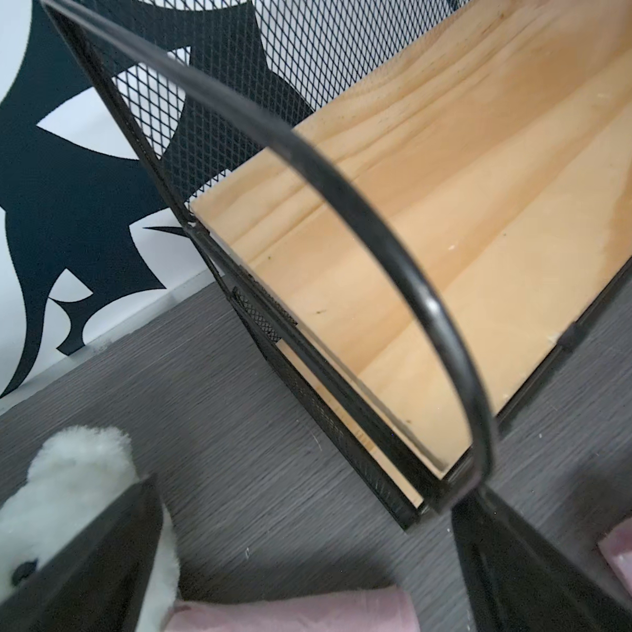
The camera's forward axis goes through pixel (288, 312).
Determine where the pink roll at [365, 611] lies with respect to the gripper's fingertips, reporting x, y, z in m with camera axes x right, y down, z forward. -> (0.035, 0.102, 0.092)
